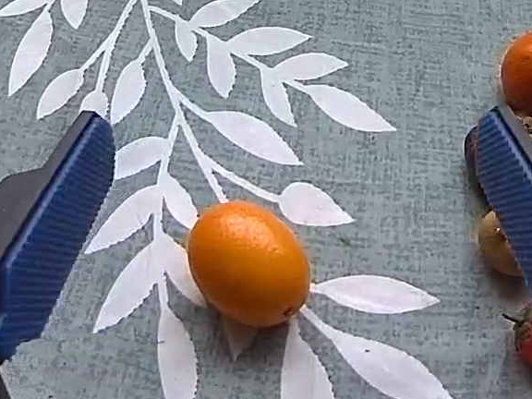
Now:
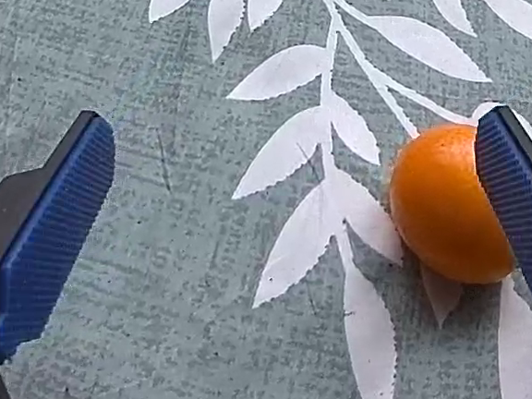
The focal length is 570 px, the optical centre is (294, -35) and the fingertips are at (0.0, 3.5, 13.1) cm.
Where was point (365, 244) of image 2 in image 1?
[178, 291]
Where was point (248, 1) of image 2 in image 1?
[112, 101]
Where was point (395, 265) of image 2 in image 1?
[201, 308]
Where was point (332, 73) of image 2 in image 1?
[170, 159]
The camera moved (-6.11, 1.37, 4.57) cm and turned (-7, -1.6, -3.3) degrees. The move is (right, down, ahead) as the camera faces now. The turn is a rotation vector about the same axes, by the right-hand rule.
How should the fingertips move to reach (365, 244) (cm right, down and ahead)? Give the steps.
In image 1: (178, 291)
Lens distortion: too large to triangulate
Estimated depth ≈ 14.3 cm
Right of the camera ≈ 1.9 cm
Down from the camera ≈ 7.7 cm
From the fingertips = (right, down, depth) - fingertips = (1.9, 7.7, 14.3) - (0.0, 3.5, 13.1) = (1.9, 4.2, 1.2) cm
Between the fingers? no
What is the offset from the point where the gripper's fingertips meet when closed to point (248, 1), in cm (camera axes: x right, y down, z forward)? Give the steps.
In image 1: (112, 101)
Lens distortion: too large to triangulate
Estimated depth ≈ 20.4 cm
Right of the camera = (x - centre x) · depth / focal length = (248 - 294) · 20.4 / 570 = -1.6 cm
Down from the camera = (y - centre y) · depth / focal length = (1 - (-35)) · 20.4 / 570 = 1.3 cm
From the fingertips = (right, down, depth) - fingertips = (-1.6, 1.3, 20.4) - (0.0, 3.5, 13.1) = (-1.6, -2.2, 7.3) cm
Between the fingers? no
